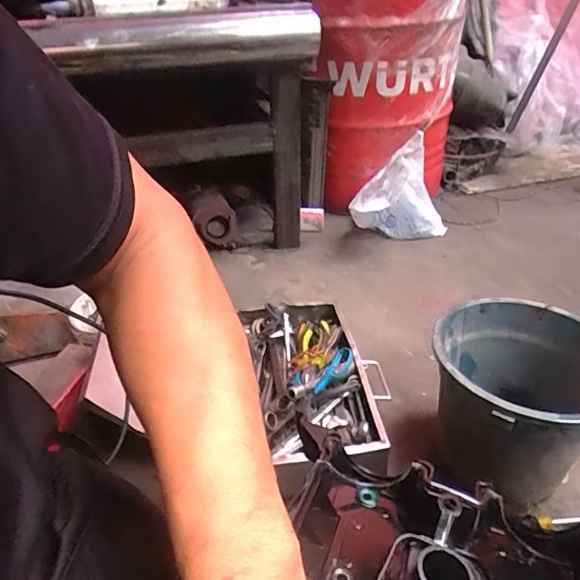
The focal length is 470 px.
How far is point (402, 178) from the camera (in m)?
1.317
